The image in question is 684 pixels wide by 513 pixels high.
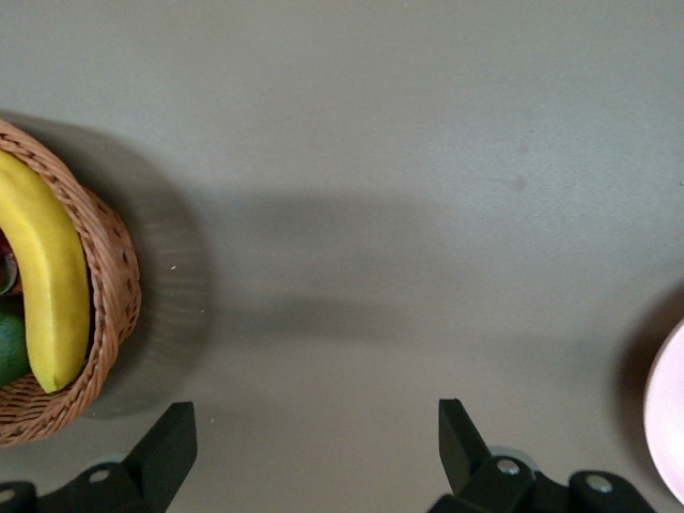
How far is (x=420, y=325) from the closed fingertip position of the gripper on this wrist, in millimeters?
164

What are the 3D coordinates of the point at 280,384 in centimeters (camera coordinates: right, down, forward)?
(-5.3, 10.3, 33.9)

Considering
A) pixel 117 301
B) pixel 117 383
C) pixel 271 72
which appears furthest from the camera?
pixel 117 383

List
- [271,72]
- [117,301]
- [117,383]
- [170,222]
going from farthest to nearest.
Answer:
1. [117,383]
2. [170,222]
3. [271,72]
4. [117,301]

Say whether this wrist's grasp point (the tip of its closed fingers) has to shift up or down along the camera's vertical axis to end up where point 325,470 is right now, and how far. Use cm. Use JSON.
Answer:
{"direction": "down", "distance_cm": 11.8}

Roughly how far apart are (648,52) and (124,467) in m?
0.352

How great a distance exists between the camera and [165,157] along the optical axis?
1.068 ft

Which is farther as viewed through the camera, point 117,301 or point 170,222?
point 170,222

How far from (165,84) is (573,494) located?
348mm

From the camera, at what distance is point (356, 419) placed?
33.3cm

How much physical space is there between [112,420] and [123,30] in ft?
1.082

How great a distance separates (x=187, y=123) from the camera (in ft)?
1.045

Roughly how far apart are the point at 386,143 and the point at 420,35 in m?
0.076

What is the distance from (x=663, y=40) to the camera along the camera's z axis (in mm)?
261

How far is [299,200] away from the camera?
31.4 cm

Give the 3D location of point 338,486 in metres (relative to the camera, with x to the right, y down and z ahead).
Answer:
(-0.005, 0.192, 0.345)

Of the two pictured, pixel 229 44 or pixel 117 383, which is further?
pixel 117 383

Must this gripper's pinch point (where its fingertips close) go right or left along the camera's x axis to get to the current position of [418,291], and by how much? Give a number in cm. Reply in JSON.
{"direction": "right", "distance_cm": 6.6}

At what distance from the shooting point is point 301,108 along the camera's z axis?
303 mm

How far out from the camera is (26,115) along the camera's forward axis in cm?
33.9

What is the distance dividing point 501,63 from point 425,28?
0.057 m

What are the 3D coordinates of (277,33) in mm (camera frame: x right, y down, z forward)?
(-49, -163, 298)

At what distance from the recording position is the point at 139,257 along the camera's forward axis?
34.2cm

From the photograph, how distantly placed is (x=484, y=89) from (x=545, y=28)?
0.173 ft

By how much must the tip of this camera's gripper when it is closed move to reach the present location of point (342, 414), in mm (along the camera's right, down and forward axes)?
(9, 66, 170)

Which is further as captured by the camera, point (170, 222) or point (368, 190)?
point (170, 222)

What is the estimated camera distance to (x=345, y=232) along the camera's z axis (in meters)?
0.312
